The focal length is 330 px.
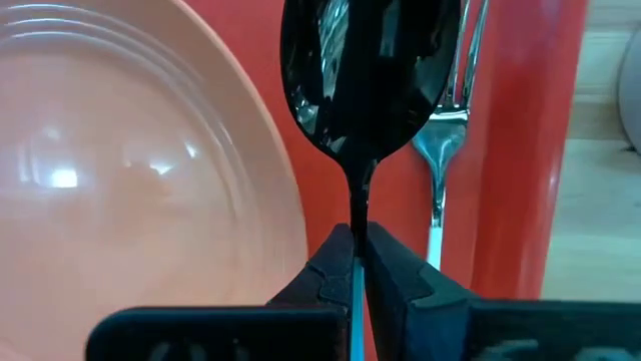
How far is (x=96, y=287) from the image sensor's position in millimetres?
171

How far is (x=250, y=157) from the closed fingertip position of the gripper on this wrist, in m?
0.059

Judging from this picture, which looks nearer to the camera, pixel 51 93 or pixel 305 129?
pixel 305 129

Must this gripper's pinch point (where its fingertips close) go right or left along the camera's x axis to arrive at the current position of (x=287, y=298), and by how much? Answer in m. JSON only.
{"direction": "left", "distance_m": 0.018}

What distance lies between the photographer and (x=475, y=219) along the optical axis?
0.147 meters

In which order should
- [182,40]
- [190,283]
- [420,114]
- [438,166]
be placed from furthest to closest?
1. [190,283]
2. [438,166]
3. [182,40]
4. [420,114]

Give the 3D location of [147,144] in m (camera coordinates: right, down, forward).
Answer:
(-0.085, -0.017, 0.154)

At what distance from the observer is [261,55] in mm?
145

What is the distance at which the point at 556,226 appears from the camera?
14.7 cm

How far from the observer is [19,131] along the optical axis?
159 millimetres

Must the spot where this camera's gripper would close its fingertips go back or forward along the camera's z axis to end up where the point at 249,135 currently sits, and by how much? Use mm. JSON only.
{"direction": "forward", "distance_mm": 20}

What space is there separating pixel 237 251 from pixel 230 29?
0.102 meters

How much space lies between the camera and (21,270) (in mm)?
174

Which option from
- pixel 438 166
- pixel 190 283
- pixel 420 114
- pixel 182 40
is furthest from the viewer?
pixel 190 283

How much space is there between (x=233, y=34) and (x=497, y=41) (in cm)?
11.2

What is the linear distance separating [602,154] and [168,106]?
0.192 metres

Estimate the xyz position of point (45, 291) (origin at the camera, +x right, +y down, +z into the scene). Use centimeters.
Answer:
(-15.3, 5.9, 17.5)

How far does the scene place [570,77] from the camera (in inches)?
4.54

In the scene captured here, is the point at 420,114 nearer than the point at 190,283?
Yes

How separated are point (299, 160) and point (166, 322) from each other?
0.395 ft

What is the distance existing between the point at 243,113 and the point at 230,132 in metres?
0.020

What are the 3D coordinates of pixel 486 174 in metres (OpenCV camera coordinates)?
(0.070, -0.003, 0.142)

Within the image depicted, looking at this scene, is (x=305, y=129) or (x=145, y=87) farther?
(x=145, y=87)

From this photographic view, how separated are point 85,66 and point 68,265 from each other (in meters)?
0.103

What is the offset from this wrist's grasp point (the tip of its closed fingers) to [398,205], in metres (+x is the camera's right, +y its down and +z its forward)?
(0.023, -0.008, 0.042)

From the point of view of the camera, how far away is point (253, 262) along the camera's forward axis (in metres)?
0.154

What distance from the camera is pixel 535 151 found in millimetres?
123
